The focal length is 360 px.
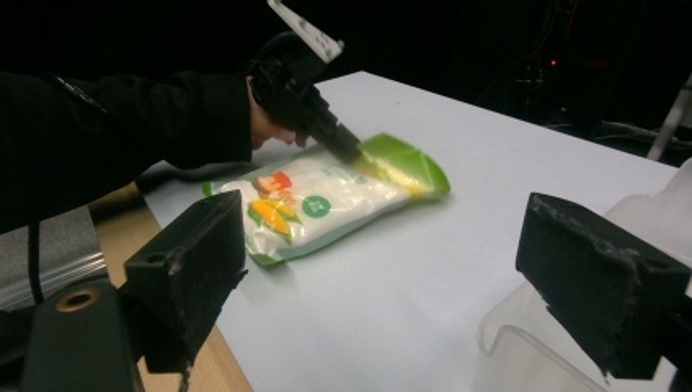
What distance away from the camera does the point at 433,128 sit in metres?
0.529

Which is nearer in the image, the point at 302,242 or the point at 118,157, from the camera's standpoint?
the point at 302,242

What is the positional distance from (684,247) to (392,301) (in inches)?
9.35

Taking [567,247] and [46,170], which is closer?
[567,247]

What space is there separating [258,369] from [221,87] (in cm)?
27.4

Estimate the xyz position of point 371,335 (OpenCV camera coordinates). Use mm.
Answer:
(18, 98, 249)

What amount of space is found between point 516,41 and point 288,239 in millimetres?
1570

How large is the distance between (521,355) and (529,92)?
1969 millimetres

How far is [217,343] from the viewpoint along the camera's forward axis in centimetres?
25.2

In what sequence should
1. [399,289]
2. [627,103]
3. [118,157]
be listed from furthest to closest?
1. [627,103]
2. [118,157]
3. [399,289]

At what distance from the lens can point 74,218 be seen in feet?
4.785

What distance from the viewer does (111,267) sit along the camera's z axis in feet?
1.106

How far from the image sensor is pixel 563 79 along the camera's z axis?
1.916 meters

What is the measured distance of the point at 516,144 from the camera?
1.563ft

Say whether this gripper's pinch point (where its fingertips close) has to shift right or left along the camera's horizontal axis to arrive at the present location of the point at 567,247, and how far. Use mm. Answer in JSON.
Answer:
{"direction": "right", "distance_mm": 39}

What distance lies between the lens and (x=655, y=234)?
0.945 feet

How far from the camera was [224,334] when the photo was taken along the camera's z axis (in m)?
0.254

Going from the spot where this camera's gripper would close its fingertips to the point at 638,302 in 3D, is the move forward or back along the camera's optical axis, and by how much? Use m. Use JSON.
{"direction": "back", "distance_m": 0.051}

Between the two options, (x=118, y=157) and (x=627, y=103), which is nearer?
(x=118, y=157)

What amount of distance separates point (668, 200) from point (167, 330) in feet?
1.151

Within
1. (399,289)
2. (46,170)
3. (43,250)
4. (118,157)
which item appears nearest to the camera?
(399,289)

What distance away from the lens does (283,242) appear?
295 mm

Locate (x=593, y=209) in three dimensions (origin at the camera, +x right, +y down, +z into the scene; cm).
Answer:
(25.0, 1.4, 35.5)

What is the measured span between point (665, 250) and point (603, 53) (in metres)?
1.941

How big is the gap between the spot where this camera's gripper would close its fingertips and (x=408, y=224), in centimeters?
24.2

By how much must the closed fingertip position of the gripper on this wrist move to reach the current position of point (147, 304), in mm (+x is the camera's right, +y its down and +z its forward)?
(-45, 13, -48)

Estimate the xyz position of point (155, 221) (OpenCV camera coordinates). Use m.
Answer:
(-0.206, 0.028, 0.384)
